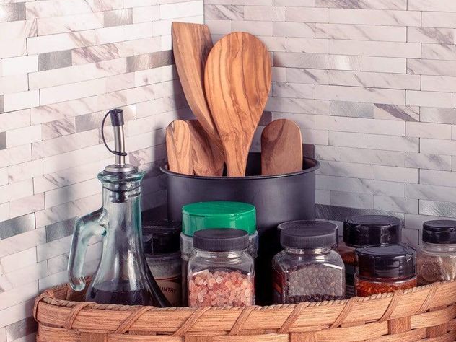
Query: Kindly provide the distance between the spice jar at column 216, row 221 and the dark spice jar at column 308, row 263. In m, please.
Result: 0.09 meters
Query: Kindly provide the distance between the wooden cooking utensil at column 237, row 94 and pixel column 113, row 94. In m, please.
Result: 0.13 meters
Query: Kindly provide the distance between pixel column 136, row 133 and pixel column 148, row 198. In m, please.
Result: 0.07 meters
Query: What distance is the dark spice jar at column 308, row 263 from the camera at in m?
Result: 1.29 meters
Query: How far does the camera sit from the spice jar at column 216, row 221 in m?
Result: 1.29 meters
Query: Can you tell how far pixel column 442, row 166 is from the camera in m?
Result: 1.38 meters
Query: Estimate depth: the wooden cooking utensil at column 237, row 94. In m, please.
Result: 1.41 meters
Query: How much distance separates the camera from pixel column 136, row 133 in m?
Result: 1.39 meters
